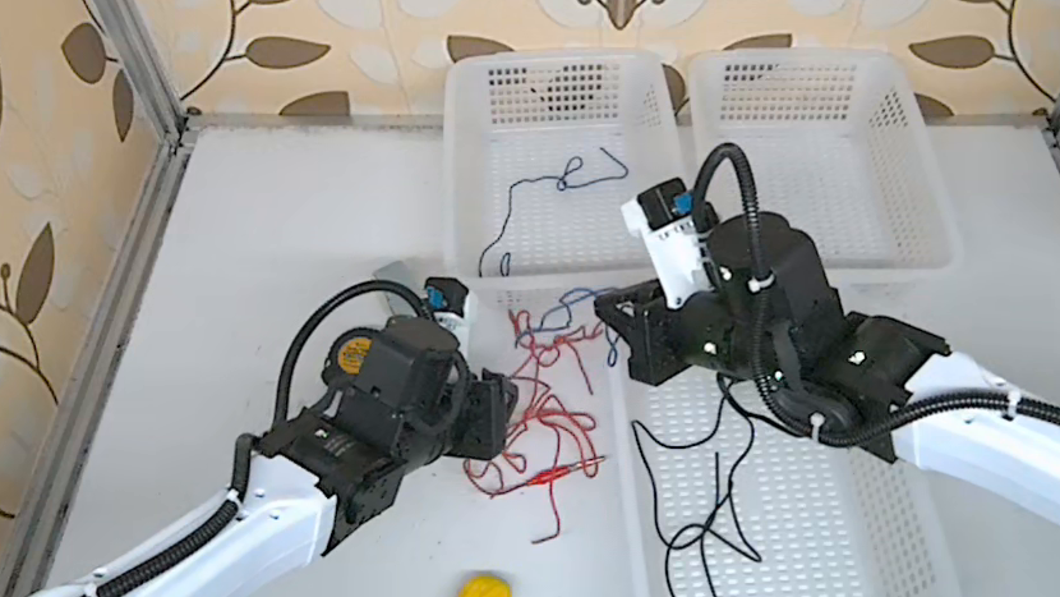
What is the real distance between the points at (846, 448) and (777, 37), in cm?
69.3
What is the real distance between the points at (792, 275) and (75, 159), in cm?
83.0
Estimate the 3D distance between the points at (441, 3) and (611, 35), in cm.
21.0
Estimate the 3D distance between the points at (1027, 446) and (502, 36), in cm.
80.1
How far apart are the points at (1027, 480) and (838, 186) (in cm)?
68.9
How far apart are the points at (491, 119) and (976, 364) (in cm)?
74.2
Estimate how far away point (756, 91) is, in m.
1.19
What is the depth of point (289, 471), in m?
0.59
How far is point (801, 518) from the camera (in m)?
0.90
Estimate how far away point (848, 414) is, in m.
0.58
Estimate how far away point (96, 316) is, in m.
1.10
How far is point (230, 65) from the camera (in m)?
1.20
